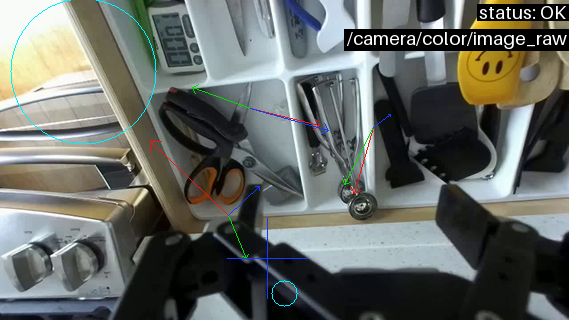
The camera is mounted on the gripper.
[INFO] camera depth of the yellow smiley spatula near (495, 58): 33 centimetres.
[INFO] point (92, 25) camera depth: 35 centimetres.
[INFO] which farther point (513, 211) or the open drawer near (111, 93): Point (513, 211).
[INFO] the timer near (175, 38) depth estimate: 40 centimetres.
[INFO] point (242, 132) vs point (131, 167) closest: Point (242, 132).
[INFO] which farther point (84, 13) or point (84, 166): Point (84, 166).
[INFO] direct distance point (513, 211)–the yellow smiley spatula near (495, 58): 23 centimetres.
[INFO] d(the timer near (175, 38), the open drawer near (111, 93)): 10 centimetres.
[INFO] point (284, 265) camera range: 9 centimetres.
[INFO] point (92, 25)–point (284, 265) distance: 38 centimetres.
